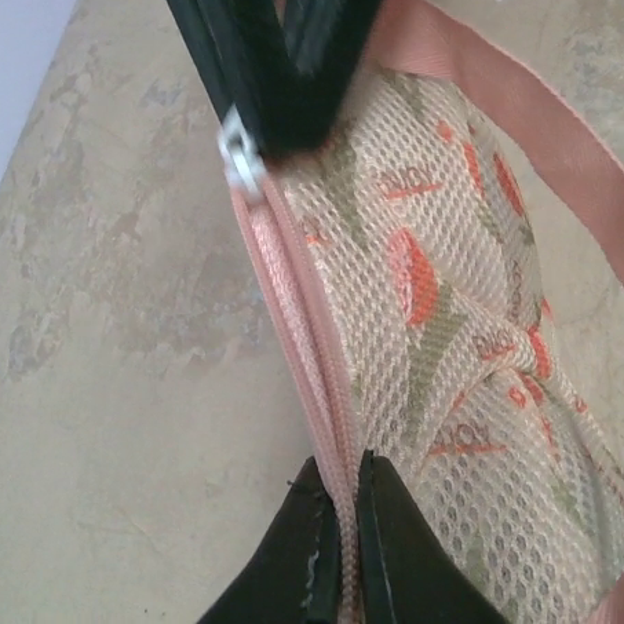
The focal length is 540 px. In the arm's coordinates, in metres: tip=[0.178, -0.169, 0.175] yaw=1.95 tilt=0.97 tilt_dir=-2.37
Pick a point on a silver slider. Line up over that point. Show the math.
Silver slider: pixel (240, 156)
Spot straight below the gripper: (542, 513)
Error right in the picture ≈ -0.008 m
Error up in the picture ≈ 0.057 m
Picture right, in the arm's axes = (cos(yaw), sin(yaw)) = (cos(1.95), sin(1.95)) = (-0.370, 0.929)
Picture up, in the arm's axes = (-sin(yaw), cos(yaw)) = (-0.929, -0.370)
Move = error right × picture right + error up × picture up = -0.008 × (-0.370, 0.929) + 0.057 × (-0.929, -0.370) = (-0.050, -0.029) m
Goal = tip + move = (0.178, -0.169) + (-0.050, -0.029) = (0.128, -0.198) m
Distance to move = √((-0.050)² + (-0.029)²) = 0.058 m
Lined up already (within 0.02 m)? 0.058 ≥ 0.02, so no
